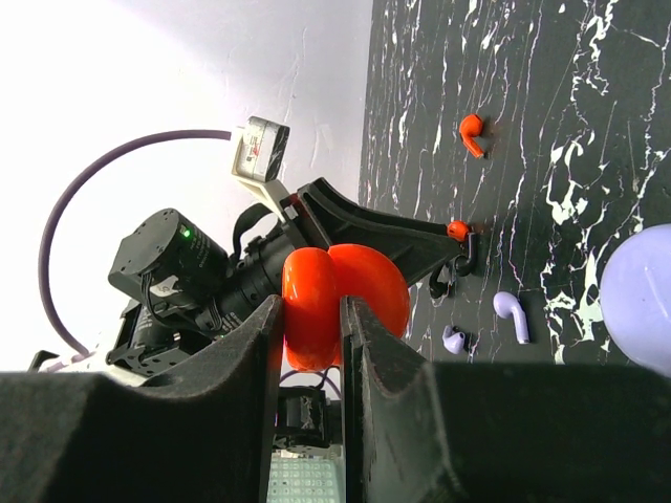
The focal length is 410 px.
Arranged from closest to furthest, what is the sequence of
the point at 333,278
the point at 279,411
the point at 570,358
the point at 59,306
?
the point at 333,278 < the point at 570,358 < the point at 279,411 < the point at 59,306

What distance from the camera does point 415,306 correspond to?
422mm

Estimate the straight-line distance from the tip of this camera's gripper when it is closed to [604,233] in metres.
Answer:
0.129

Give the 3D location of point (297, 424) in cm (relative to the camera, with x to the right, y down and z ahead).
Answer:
(-5.1, 22.0, 53.4)

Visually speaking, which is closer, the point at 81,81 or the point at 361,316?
the point at 361,316

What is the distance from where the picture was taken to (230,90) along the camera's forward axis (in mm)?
717

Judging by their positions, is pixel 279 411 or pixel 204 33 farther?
pixel 204 33

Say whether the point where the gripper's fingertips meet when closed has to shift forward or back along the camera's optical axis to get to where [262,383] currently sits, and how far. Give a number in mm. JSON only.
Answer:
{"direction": "back", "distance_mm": 58}

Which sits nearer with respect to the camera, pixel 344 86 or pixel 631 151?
pixel 631 151

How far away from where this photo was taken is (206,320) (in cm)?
31.1

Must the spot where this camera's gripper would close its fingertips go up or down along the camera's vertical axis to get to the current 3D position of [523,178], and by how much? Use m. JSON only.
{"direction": "up", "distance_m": 0.061}

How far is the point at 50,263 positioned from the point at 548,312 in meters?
0.850

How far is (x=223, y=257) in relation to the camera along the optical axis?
0.308m

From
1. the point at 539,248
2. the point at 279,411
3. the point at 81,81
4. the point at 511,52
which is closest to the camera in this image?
the point at 539,248

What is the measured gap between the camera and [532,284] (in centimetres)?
22.6

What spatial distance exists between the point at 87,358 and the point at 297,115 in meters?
0.526

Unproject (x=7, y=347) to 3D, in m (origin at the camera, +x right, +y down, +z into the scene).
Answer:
(-0.642, 0.180, 0.797)

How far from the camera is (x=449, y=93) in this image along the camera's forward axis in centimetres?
35.0

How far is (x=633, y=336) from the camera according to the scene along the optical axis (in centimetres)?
13.5

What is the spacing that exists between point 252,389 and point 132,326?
0.333 meters

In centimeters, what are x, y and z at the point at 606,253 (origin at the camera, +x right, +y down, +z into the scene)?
(11.5, -0.1, 17.4)

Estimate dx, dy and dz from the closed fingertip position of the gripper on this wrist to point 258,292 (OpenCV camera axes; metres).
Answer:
(-0.049, 0.011, 0.155)

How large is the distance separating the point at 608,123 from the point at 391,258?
154mm

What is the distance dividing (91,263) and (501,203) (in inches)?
30.19

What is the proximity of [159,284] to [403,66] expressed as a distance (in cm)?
38.2

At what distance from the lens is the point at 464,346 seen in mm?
306

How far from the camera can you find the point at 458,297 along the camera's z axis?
1.047 feet
